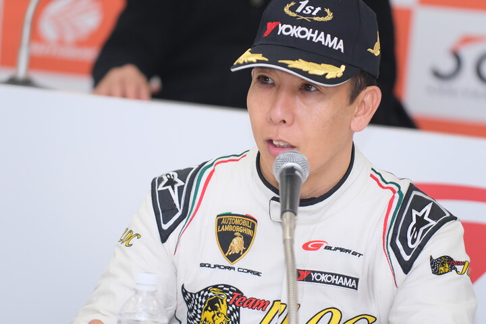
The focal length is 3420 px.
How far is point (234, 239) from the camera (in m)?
4.90
